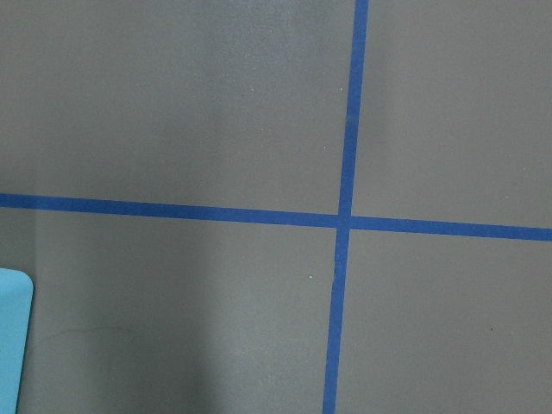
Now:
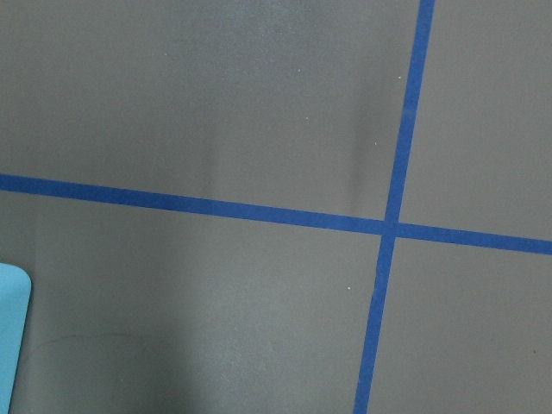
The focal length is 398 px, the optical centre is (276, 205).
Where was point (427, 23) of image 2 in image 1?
[362, 41]
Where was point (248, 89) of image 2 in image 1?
[210, 108]
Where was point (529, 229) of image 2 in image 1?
[472, 216]
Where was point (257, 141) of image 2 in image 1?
[220, 152]
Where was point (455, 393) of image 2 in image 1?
[419, 370]
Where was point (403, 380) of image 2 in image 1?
[368, 360]
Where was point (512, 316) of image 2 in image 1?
[465, 295]
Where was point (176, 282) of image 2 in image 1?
[157, 279]
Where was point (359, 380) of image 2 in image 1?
[327, 361]
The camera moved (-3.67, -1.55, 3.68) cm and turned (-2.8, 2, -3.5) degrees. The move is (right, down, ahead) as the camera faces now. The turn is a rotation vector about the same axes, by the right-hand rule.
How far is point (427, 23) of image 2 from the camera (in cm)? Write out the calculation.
In image 1: (362, 41)
Lens distortion: small
With the camera's turn undone = (362, 41) rotated by (2.8, -2, 3.5) degrees = (360, 24)
Shift in x = 360 - 427 = -67 px
Pixels from centre = 360 - 276 = 84 px
Depth = (focal length × move right - pixels from centre × move ahead) / shift = (398 × (-3.67) - 84 × 3.68) / (-67) = (-1460.66 - 309.12) / (-67) = -1769.78 / (-67) = 26.4 cm
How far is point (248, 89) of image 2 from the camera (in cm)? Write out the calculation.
In image 1: (210, 108)
Lens distortion: small
With the camera's turn undone = (210, 108) rotated by (2.8, -2, 3.5) degrees = (201, 82)
Shift in x = 201 - 248 = -47 px
Pixels from centre = 201 - 276 = -75 px
Depth = (focal length × move right - pixels from centre × move ahead) / shift = (398 × (-3.67) - (-75) × 3.68) / (-47) = (-1460.66 - (-276)) / (-47) = -1184.66 / (-47) = 25.2 cm
